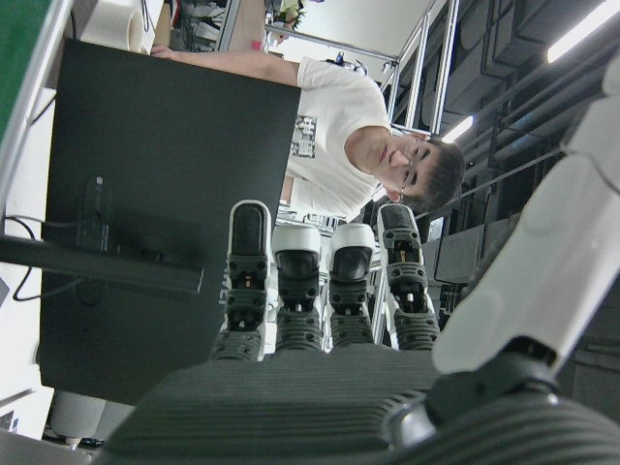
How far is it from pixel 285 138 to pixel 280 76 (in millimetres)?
898

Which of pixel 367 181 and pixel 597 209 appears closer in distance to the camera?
pixel 597 209

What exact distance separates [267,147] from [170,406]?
1.713 ft

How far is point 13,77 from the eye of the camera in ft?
0.71

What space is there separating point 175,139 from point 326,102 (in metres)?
0.93

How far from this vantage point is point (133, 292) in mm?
648

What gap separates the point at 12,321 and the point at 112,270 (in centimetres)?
37.4

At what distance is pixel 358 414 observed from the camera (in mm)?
104

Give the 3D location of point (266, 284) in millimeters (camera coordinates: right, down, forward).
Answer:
(-19, 21, 195)

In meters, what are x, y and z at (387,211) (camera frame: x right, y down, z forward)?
(0.040, -0.013, 0.233)

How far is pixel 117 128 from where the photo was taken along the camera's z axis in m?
0.59

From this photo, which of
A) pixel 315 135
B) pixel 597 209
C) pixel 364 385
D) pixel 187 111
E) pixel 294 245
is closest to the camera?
pixel 597 209

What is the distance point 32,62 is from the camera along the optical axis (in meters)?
0.22

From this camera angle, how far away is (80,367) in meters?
0.69

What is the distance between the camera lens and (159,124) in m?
0.59

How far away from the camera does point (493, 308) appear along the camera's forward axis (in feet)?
0.32

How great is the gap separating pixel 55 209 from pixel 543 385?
26.32 inches

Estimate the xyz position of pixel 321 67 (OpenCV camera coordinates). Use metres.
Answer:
(0.031, -0.539, 1.438)

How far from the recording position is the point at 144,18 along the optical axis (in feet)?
3.56

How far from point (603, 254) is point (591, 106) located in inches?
2.27

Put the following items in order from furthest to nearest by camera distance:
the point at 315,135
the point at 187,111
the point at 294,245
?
1. the point at 315,135
2. the point at 187,111
3. the point at 294,245

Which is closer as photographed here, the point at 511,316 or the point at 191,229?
the point at 511,316

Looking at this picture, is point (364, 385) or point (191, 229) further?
point (191, 229)
